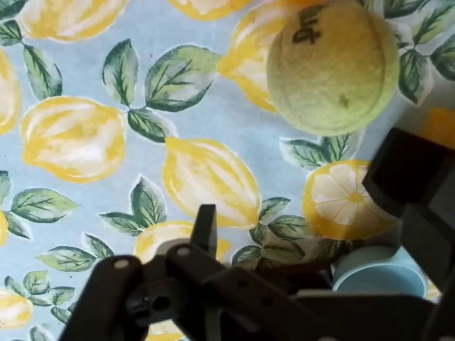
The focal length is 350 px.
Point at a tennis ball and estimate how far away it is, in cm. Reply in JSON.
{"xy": [333, 65], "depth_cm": 15.3}
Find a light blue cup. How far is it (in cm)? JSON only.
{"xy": [377, 270], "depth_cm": 27.9}
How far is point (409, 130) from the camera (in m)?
0.236
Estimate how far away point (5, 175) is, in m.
0.276
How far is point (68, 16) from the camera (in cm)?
21.1
